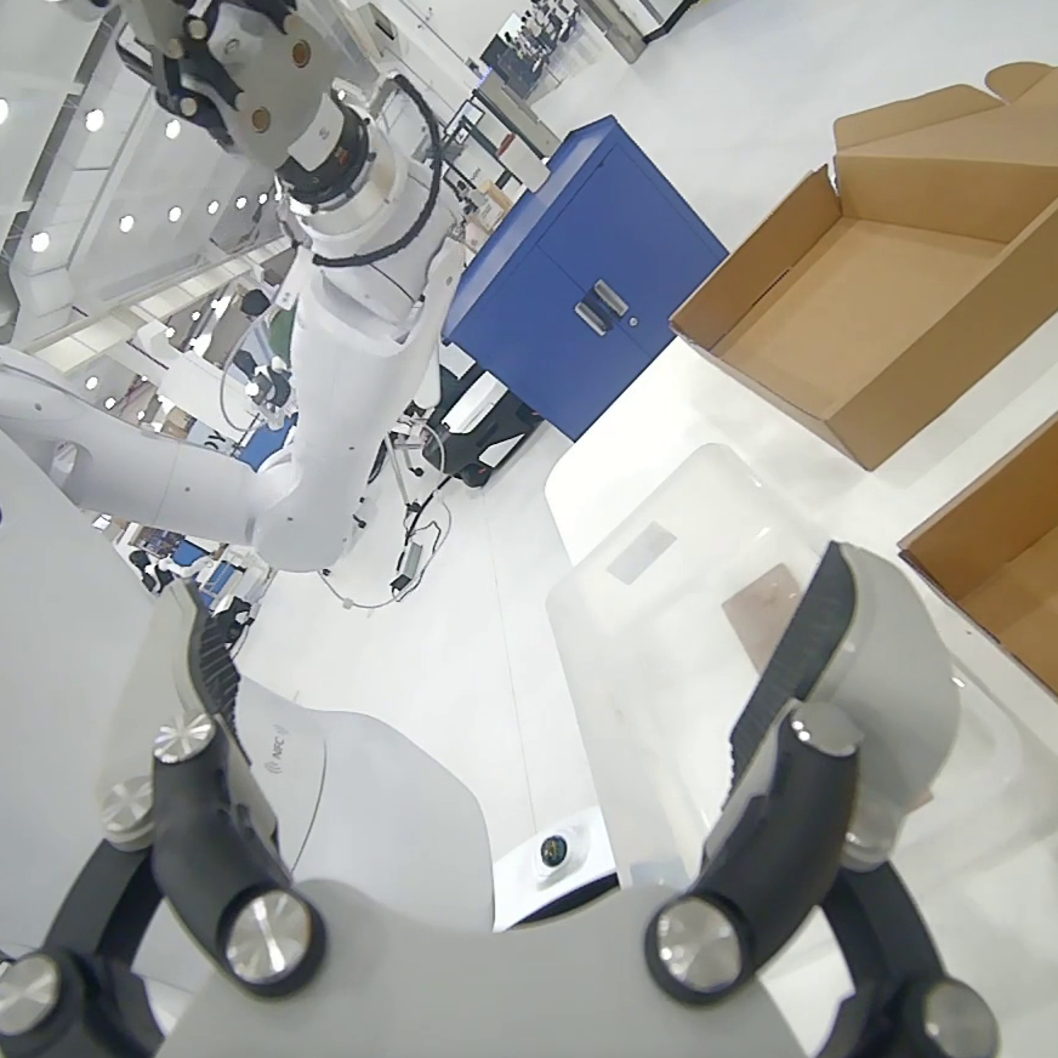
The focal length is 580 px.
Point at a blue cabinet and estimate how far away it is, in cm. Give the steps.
Location: (580, 261)
Endpoints: (504, 383), (665, 180)
Size in pixels = √((665 - 504)² + (383 - 180)²) = 259 px
Physical size ≈ 63.7 cm
Distance from the camera = focal length × physical size / size in pixels = 580 × 63.7 / 259 = 142.6 cm
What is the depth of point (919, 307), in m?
0.47
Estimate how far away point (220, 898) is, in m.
0.06
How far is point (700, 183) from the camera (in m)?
2.78
